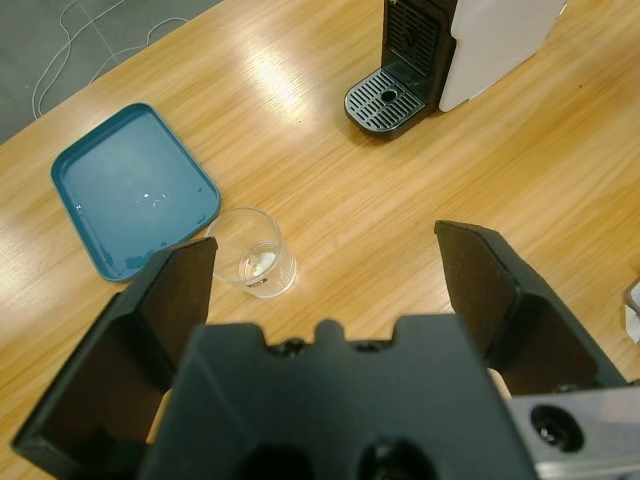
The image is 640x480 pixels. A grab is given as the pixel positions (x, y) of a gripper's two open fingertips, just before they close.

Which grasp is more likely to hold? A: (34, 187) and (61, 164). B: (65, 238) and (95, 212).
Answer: B

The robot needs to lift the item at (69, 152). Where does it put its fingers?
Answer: [[71, 232], [89, 219]]

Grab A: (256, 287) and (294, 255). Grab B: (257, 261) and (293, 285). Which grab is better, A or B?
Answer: B

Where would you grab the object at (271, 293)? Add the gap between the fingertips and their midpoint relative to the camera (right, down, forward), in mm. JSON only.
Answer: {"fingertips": [[240, 312], [295, 235]], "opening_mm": 90, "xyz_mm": [-55, 13, 283]}

